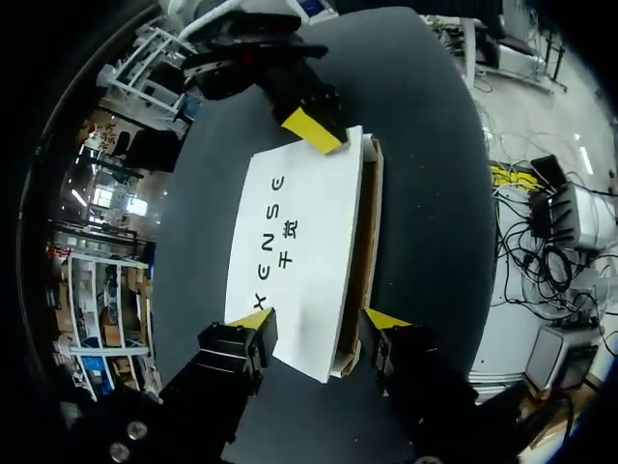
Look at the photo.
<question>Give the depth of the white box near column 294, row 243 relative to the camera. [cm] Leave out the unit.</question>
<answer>16.1</answer>
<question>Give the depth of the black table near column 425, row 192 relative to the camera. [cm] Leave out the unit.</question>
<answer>16.4</answer>
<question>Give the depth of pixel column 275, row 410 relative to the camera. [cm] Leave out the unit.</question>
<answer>19.9</answer>
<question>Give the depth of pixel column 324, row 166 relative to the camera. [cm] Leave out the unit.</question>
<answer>16.1</answer>
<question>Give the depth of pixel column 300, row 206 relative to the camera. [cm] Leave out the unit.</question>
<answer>16.5</answer>
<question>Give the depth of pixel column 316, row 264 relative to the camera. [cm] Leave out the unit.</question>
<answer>14.7</answer>
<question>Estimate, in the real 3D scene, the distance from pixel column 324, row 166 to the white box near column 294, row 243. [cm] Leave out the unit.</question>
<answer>6.7</answer>
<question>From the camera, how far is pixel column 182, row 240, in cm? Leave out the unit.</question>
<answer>36.7</answer>
